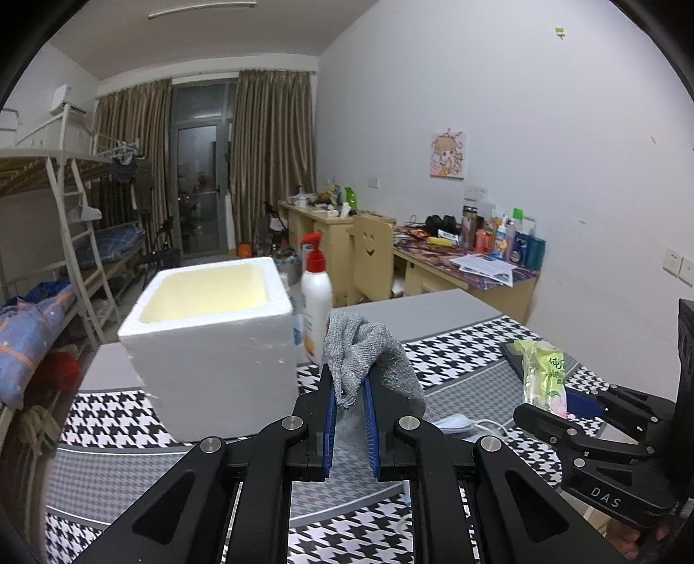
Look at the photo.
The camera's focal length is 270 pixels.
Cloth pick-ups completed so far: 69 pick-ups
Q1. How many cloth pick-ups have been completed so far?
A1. A total of 69 pick-ups have been completed so far.

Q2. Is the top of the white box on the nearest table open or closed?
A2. The top of the white box is open.

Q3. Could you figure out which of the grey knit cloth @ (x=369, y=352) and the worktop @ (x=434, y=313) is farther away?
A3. The worktop

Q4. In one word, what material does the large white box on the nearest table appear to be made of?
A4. Foam

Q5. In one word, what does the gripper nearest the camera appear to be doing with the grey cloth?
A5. Lifting

